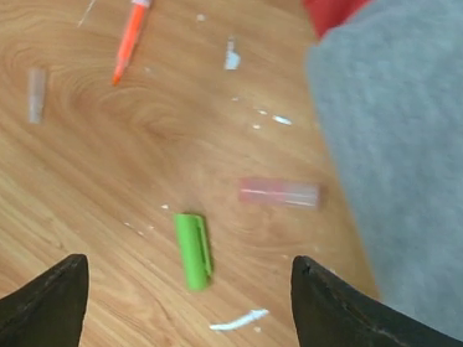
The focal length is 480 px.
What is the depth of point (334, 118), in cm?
20.9
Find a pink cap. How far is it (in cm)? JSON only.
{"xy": [255, 190], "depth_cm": 24.1}
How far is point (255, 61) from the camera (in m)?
0.244
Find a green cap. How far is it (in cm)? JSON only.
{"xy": [191, 231], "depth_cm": 25.4}
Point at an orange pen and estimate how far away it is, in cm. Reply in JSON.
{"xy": [130, 41], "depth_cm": 26.4}
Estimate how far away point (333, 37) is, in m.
0.198
